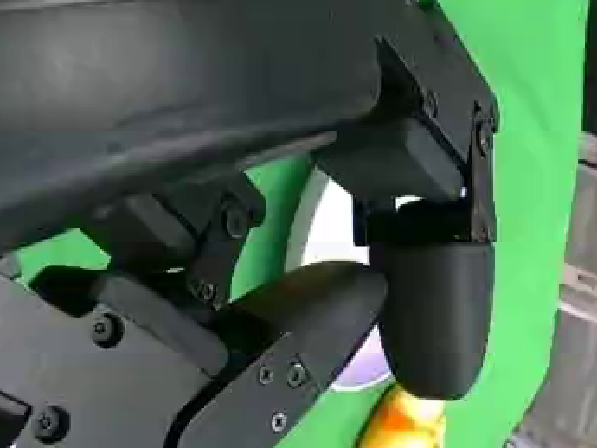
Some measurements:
What's the camera depth reading for the surface at (x=504, y=310)? In inches, please. Roughly is fine. Just the number. Answer: 26
The surface at (x=329, y=440) closer than 10 in to the lens? Return a boolean. Answer: False
Which sits further from the lens, the surface at (x=540, y=268) or the surface at (x=364, y=355)? Answer: surface at (x=540, y=268)
Now find how far the surface at (x=530, y=189) is from the surface at (x=481, y=14). In inches, please. Roughly is fine. Just the number. Answer: 9
How far would I have to move to get from the surface at (x=540, y=268) to the surface at (x=329, y=440) in a straight line? In inches, please. Roughly is fine. Just the number. Answer: 14
What's the z-distance of the surface at (x=530, y=189) from the camera? In inches, please. Roughly is fine. Just the number. Answer: 24
